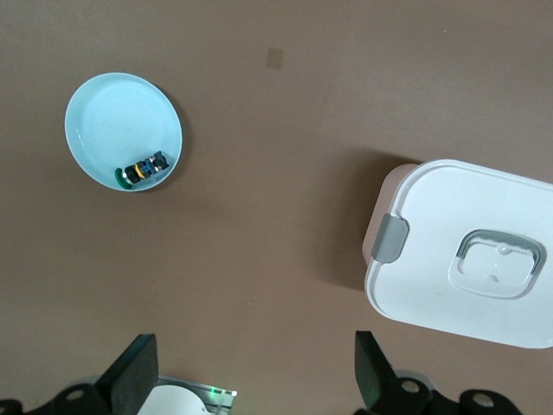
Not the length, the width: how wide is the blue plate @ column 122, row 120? 18.2 cm.
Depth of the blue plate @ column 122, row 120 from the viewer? 54.0 cm.
